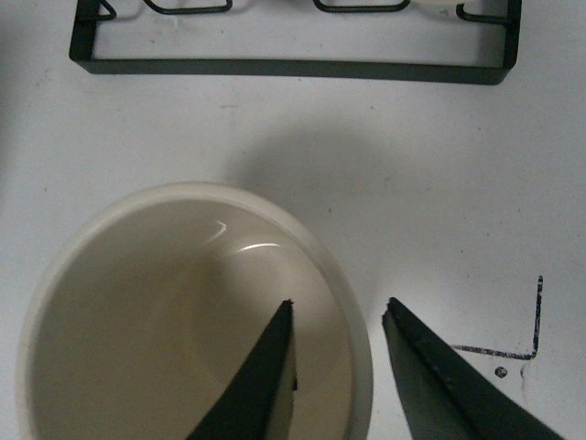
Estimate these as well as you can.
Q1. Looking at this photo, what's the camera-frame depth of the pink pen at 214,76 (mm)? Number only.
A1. not in frame

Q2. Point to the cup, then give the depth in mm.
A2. 165,302, 148 millimeters

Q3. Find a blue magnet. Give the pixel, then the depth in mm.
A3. not in this picture

